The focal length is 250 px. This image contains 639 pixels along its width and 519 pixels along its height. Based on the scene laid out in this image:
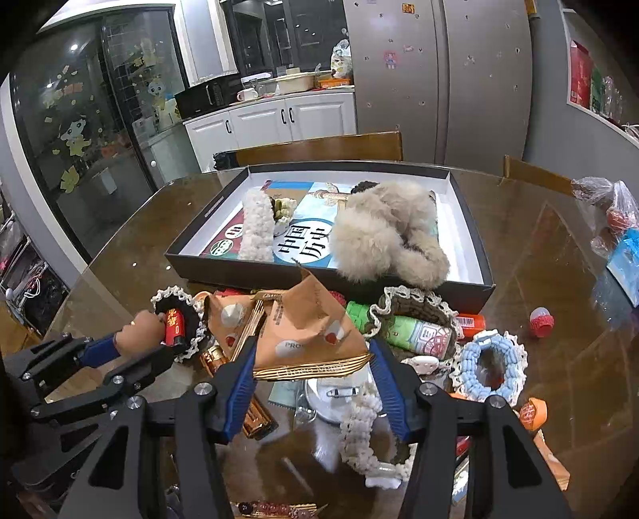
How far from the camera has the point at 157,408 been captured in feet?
0.209

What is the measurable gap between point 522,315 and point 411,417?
19.5cm

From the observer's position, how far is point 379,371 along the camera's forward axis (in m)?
0.100

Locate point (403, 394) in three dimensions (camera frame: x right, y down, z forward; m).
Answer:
(0.031, 0.041, 0.074)

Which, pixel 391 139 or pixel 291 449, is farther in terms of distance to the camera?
pixel 391 139

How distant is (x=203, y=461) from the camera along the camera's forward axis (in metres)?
0.044

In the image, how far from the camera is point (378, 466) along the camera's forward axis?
110 millimetres

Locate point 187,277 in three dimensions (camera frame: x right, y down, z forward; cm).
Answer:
(-14.2, 0.1, 24.8)

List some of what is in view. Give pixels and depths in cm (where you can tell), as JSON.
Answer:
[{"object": "cream lace band", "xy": [360, 435]}, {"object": "white knitted band", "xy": [256, 232]}, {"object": "blue scrunchie", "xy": [491, 363], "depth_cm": 14.2}, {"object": "brown triangular snack packet", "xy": [308, 335], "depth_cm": 10.1}, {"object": "red lighter", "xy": [176, 323], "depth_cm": 19.3}, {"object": "box", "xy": [320, 272]}]

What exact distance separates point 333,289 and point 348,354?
3.34 inches

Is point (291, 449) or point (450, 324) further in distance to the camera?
point (450, 324)

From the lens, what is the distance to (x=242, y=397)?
0.263 ft

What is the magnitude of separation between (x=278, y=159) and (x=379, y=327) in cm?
51.7

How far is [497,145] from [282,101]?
129.9 centimetres

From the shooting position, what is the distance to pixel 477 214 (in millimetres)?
274

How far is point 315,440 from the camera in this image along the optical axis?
138mm

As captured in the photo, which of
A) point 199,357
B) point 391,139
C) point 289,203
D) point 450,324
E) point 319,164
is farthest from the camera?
point 391,139

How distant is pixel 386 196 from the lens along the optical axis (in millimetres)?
163
